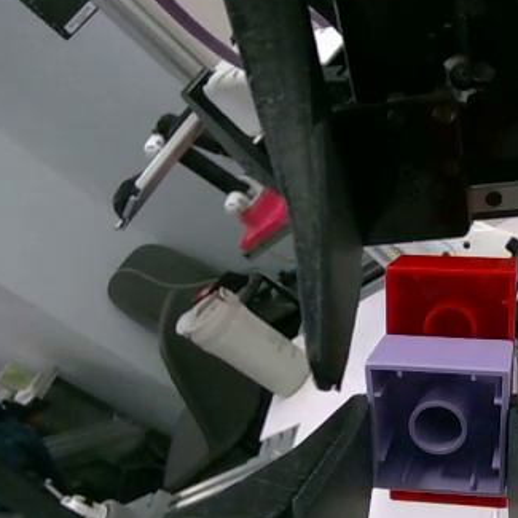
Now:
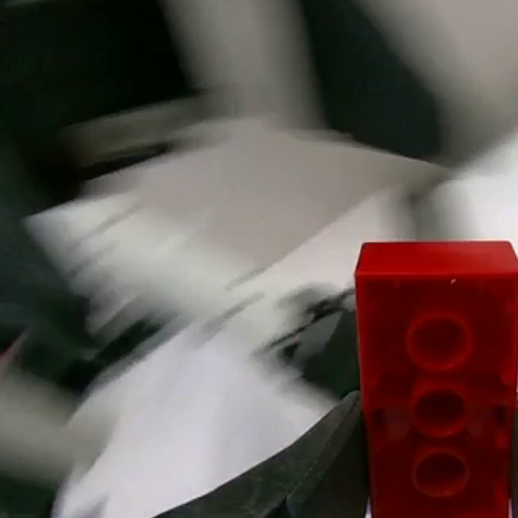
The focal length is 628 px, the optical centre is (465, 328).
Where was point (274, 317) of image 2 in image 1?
hidden
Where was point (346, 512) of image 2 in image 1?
on the gripper
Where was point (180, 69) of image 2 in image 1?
moved
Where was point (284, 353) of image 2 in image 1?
hidden
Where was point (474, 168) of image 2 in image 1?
out of view
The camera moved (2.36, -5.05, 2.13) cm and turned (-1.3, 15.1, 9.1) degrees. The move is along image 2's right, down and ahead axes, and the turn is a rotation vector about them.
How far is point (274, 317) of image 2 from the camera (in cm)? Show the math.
Same point in image 1: hidden, so can't triangulate
Depth by eye ≈ 49.4 cm
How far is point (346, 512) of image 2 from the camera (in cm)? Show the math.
Same point in image 1: it moves with the camera, so can't triangulate
Depth by eye ≈ 11.3 cm
